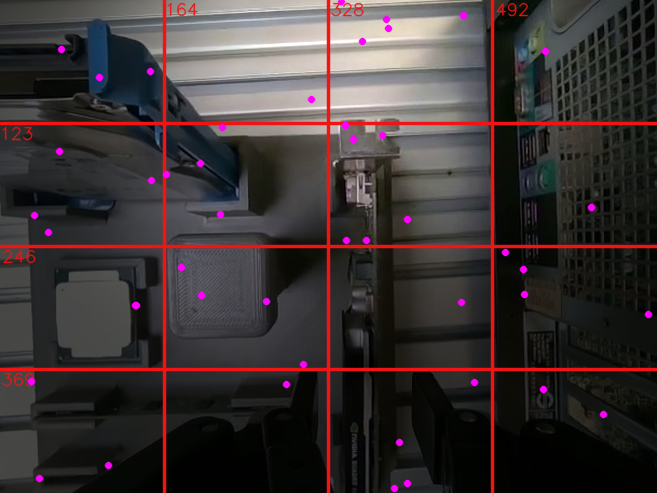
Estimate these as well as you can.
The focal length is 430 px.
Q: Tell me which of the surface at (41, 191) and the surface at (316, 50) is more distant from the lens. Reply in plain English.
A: Checking the surface at (41, 191) against the surface at (316, 50), the farther from the camera turns out to be the surface at (316, 50).
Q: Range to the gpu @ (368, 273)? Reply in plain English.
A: The z-distance from the camera to the gpu @ (368, 273) is 0.181 meters.
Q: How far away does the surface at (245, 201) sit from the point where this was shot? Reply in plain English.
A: The surface at (245, 201) lies at roughly 0.214 meters from the camera.
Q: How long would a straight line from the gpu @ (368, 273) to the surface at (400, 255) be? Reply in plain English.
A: Going straight from the gpu @ (368, 273) to the surface at (400, 255) covers 0.083 meters.
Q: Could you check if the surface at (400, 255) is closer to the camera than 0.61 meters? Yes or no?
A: Yes.
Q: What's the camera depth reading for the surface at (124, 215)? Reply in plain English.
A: In camera coordinates, the surface at (124, 215) has a depth of 0.253 meters.
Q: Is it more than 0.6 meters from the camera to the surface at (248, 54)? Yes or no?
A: No.
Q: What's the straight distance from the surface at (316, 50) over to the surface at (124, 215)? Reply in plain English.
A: Going straight from the surface at (316, 50) to the surface at (124, 215) covers 0.152 meters.
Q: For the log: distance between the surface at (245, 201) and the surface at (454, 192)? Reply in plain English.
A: The surface at (454, 192) lies at a distance from the surface at (245, 201) of about 0.127 meters.
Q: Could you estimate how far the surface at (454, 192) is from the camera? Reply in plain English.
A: The depth at the surface at (454, 192) is 0.259 meters.
